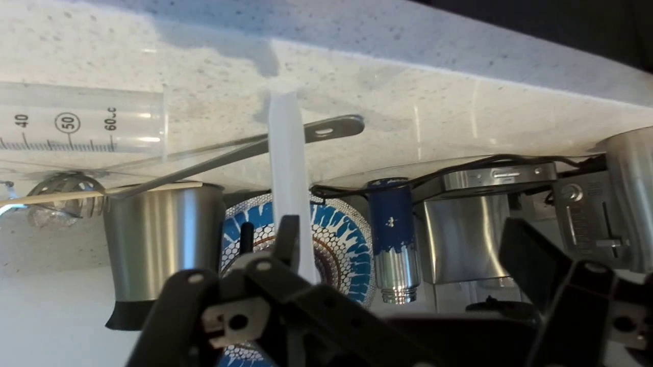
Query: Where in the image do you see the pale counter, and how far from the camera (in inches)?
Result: (214, 67), 6.8 inches
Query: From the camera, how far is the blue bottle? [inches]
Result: 23.5 inches
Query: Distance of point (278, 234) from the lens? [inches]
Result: 5.4 inches
